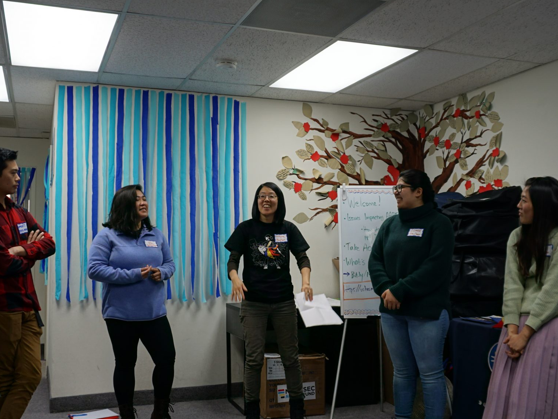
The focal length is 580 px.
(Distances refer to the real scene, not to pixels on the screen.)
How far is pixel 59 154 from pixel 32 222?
1393mm

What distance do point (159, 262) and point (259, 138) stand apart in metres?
1.62

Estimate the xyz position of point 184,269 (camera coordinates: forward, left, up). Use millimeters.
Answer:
(4534, 744, -469)

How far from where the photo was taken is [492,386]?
2.75 m

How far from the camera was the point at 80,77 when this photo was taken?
4.19m

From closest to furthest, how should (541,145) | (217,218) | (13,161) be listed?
1. (13,161)
2. (541,145)
3. (217,218)

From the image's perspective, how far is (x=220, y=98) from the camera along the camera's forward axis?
4.74 metres

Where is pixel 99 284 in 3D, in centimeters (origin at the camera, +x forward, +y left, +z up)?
(427, 134, -55)

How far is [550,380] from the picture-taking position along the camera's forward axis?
2.53m

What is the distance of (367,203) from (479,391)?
1284mm

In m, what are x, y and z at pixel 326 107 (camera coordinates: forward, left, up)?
(5.03, -0.41, 0.88)

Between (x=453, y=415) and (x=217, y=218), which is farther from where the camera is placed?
(x=217, y=218)

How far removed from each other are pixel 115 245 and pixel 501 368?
7.42 ft

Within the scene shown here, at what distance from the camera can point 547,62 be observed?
3895mm

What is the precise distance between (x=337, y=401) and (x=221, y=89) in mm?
2523

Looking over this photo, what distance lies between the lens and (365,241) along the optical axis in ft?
12.1

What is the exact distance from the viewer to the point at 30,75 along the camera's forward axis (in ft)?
13.5

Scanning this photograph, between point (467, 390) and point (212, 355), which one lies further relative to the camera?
point (212, 355)

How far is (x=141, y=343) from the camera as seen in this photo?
4.46 m

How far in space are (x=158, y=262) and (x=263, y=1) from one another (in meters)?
1.68

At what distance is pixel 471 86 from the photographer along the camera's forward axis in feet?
14.7

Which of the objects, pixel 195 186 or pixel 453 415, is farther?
pixel 195 186

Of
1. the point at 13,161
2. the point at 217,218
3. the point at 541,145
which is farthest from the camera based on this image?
the point at 217,218
